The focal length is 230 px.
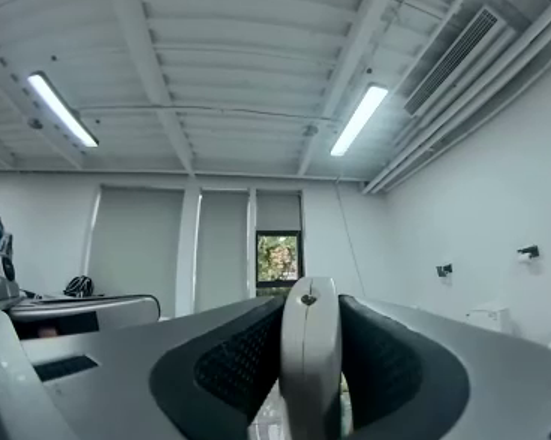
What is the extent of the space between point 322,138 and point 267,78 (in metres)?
1.34

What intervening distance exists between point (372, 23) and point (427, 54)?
35.68 inches

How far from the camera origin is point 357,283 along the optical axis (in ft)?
12.85

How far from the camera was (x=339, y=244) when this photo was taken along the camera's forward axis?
407.7 cm

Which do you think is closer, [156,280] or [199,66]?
[199,66]

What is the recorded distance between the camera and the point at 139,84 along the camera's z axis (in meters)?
2.20

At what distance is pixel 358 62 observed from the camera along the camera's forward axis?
182.3 centimetres

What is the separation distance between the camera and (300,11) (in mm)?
1416

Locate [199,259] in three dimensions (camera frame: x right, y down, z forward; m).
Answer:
(-1.317, 0.700, 3.969)

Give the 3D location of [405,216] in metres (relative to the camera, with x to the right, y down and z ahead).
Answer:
(2.313, -0.018, 3.671)

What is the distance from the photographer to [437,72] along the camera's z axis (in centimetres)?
160.4

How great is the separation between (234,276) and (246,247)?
1.742ft

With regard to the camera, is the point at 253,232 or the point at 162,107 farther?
the point at 253,232

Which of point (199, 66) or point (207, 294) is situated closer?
point (199, 66)

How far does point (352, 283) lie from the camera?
3916mm

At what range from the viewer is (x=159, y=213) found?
158.86 inches

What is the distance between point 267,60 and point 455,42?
72.76 inches
